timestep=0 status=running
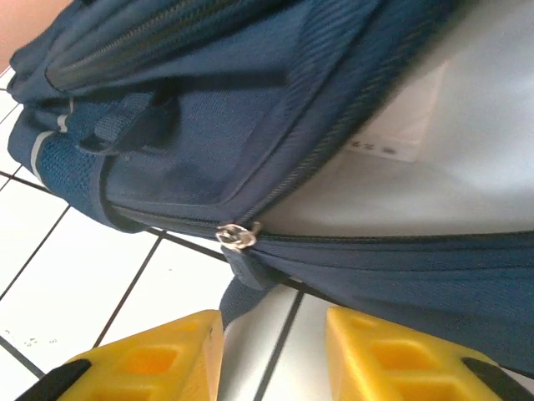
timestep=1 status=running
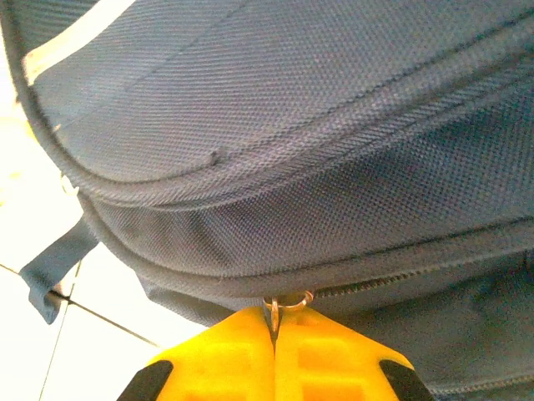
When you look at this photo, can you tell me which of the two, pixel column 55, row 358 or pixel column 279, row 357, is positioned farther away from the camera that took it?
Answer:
pixel column 55, row 358
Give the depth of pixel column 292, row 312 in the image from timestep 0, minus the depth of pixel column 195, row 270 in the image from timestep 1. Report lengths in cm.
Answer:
8.0
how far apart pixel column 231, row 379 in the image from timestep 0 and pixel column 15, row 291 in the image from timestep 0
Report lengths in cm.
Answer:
17.6
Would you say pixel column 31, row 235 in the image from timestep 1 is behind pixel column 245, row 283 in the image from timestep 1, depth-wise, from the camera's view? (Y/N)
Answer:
Y.
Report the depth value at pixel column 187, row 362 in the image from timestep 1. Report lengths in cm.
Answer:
6.3
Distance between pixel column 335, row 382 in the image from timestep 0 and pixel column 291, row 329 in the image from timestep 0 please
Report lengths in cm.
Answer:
7.5
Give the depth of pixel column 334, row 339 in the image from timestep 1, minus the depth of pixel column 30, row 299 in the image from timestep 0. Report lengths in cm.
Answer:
-14.8
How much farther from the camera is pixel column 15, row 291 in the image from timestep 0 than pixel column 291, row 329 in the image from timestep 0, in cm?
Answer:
7.1
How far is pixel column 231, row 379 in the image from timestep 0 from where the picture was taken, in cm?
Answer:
15.3
